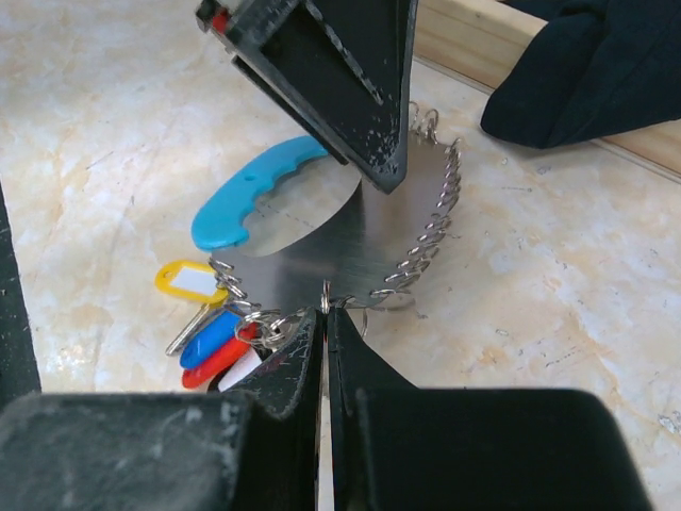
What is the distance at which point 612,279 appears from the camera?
233 millimetres

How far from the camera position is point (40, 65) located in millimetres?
305

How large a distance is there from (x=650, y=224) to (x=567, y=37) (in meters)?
0.121

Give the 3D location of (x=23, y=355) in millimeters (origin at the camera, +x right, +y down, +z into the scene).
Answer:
(-174, 53, 227)

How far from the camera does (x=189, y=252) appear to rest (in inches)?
9.32

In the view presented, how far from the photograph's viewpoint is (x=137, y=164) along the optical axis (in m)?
0.265

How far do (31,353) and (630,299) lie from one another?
331 mm

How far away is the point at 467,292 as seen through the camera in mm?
228

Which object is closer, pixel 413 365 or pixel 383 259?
pixel 383 259

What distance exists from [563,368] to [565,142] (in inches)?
5.09

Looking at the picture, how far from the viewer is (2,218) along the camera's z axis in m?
0.253

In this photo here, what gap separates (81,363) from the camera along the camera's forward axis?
0.209 meters

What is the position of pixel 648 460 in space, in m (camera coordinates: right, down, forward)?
(0.143, 0.094, 0.192)

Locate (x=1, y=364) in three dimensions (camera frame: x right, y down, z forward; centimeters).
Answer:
(-18.6, 5.8, 22.6)

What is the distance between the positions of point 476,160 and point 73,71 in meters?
0.294

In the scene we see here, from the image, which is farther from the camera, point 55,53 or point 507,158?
point 55,53

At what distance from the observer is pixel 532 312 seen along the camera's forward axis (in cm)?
22.3

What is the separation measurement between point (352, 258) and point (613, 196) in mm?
186

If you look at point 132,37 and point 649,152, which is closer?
point 649,152

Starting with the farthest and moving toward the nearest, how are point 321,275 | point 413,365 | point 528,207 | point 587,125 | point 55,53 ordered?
1. point 55,53
2. point 528,207
3. point 587,125
4. point 413,365
5. point 321,275

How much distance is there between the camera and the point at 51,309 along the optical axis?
0.221 metres

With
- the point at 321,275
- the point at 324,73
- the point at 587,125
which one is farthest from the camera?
the point at 587,125

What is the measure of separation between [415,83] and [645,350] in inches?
8.66
